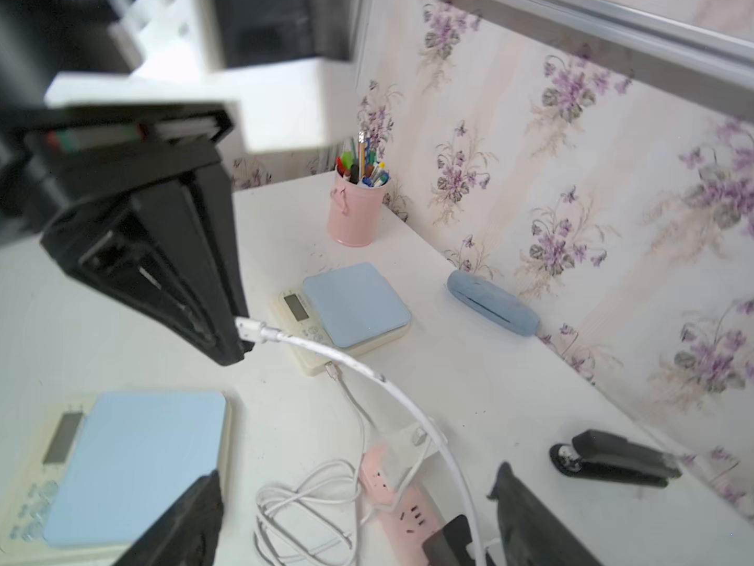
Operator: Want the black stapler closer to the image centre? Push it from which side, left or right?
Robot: right
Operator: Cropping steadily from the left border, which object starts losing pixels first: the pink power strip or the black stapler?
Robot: the pink power strip
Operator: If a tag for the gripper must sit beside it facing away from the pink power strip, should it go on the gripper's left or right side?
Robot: left
